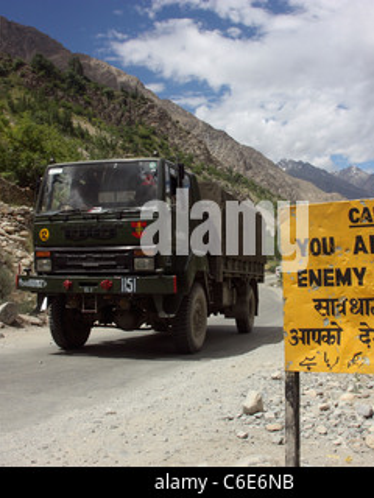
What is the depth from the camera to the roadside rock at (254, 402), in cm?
478.5
